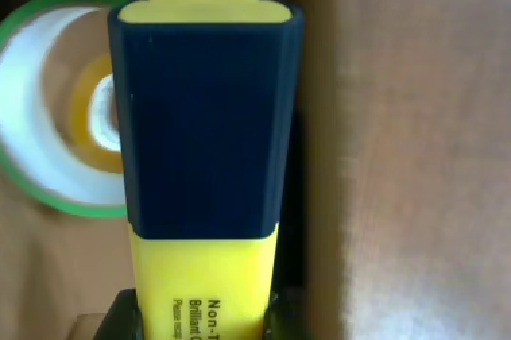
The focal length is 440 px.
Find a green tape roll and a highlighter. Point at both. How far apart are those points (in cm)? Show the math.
Green tape roll: at (78, 189), depth ≈ 19.5 cm
Highlighter: at (204, 46), depth ≈ 5.9 cm
Gap across the image ≈ 6.4 cm
Depth gap = 19.5 - 5.9 = 13.6 cm
Distance = √(gap across the image² + depth gap²) = √(6.4² + 13.6²) = 15.0 cm
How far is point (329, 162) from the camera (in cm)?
22.4
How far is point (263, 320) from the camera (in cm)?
8.0
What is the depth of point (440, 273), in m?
0.241
